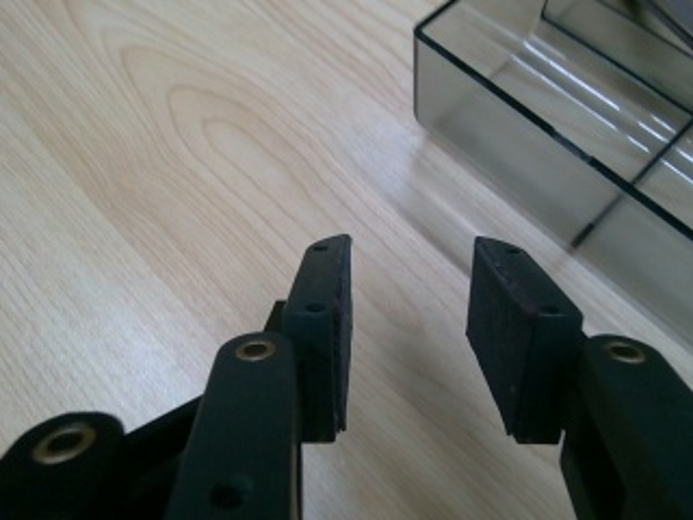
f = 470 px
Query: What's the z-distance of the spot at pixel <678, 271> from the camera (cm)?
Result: 10.0 cm
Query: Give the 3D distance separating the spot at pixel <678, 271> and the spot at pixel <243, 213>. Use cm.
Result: 12.0 cm
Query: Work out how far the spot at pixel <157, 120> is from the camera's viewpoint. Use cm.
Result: 16.9 cm
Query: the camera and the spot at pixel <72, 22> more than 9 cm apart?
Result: Yes
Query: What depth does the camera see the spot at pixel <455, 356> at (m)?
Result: 0.128 m
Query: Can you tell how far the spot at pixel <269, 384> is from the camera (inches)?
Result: 2.5 in
